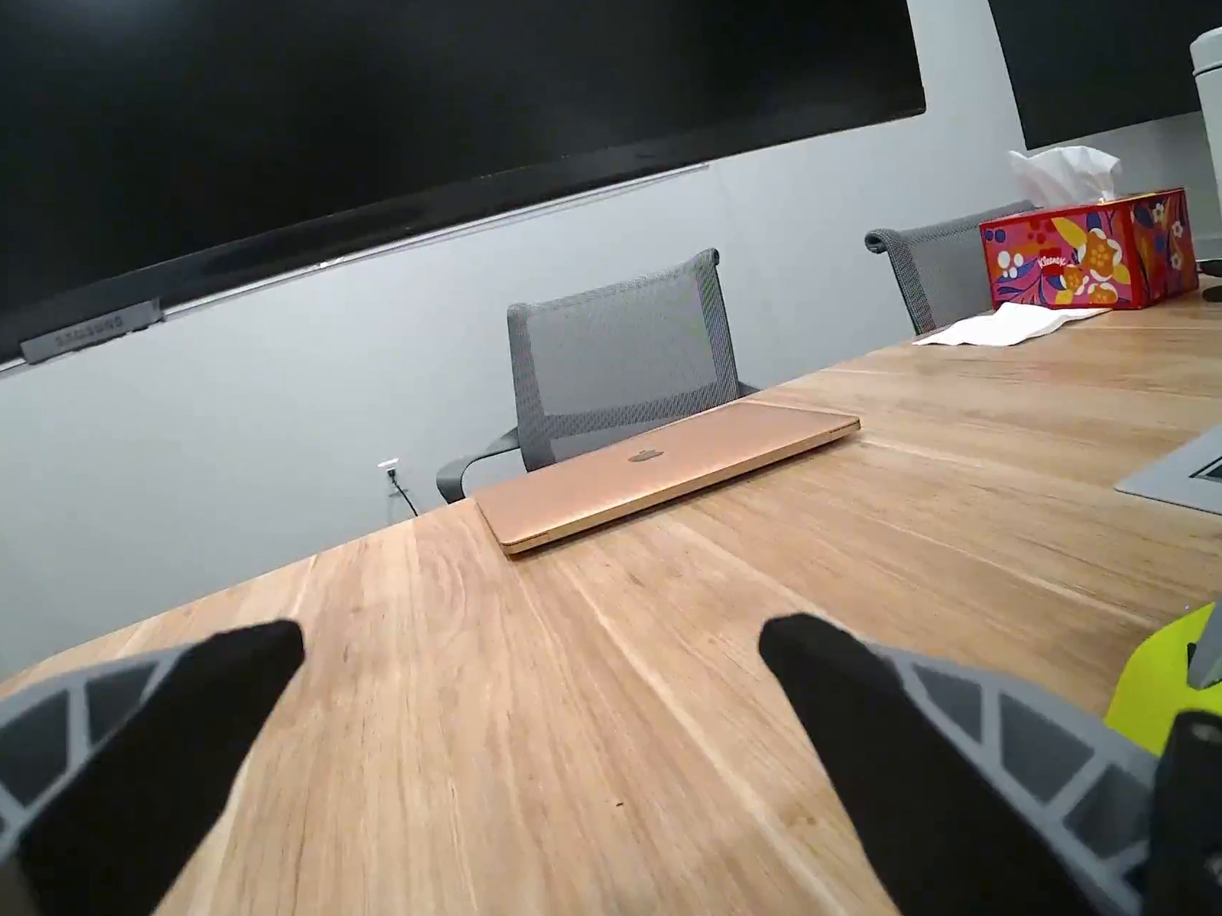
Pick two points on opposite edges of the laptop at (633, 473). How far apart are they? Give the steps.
True size ≈ 30.9 cm
Endpoints: (488, 525), (816, 410)
Size in pixels = sqrt((816 - 488)^2 + (525 - 410)^2) = 348 px
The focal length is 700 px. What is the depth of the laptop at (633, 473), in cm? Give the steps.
Depth = focal length * true size / size in pixels = 700 * 30.9 / 348 = 62.2 cm
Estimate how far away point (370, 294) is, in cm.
240.9
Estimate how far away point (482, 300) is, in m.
2.489
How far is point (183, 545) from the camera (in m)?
2.334
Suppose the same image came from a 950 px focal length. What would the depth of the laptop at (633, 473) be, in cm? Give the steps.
Depth = focal length * true size / size in pixels = 950 * 30.9 / 348 = 84.4 cm
